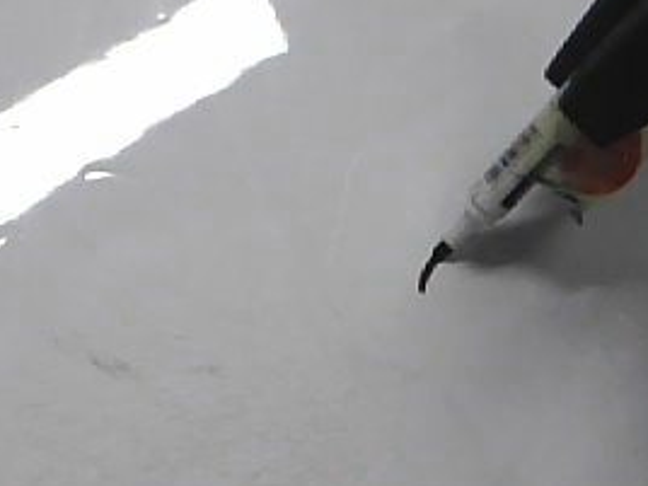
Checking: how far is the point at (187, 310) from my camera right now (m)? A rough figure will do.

Close to 0.36 m.

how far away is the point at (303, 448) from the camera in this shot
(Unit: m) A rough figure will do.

Estimated at 0.35 m.

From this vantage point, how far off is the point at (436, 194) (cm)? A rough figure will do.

The camera is 40 cm from the point at (436, 194).

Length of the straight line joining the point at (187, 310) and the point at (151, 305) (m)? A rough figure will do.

Close to 0.01 m.

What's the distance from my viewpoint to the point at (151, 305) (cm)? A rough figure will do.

Its depth is about 36 cm.

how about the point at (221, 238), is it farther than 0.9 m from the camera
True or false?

false

